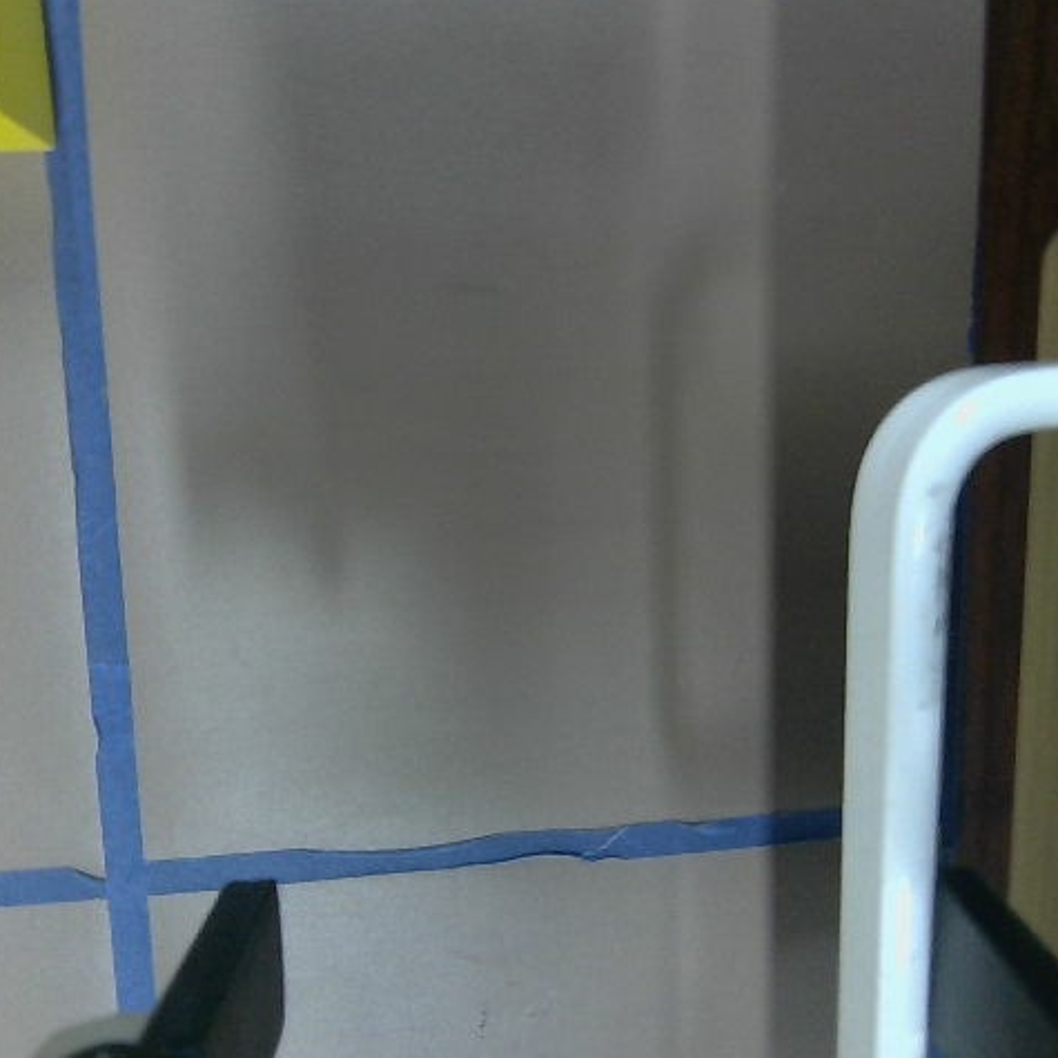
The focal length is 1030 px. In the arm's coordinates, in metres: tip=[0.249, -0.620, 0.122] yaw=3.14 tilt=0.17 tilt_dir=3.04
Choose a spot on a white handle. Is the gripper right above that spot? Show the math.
White handle: at (898, 660)
Where the gripper would land: (482, 679)
Offset right in the image: about 0.038 m
Offset up in the image: about 0.041 m
Image right, in the arm's axes = (cos(yaw), sin(yaw)) = (cos(3.14), sin(3.14)) = (-1.000, 0.002)
Image up, in the arm's axes = (-sin(yaw), cos(yaw)) = (-0.002, -1.000)
Move = offset right * image right + offset up * image up = 0.038 * (-1.000, 0.002) + 0.041 * (-0.002, -1.000) = (-0.038, -0.041) m
Target = tip + move = (0.249, -0.620) + (-0.038, -0.041) = (0.211, -0.661) m
Length of the move = sqrt((-0.038)^2 + (-0.041)^2) = 0.056 m
Lined up (within 0.02 m)? 0.056 >= 0.02, so no
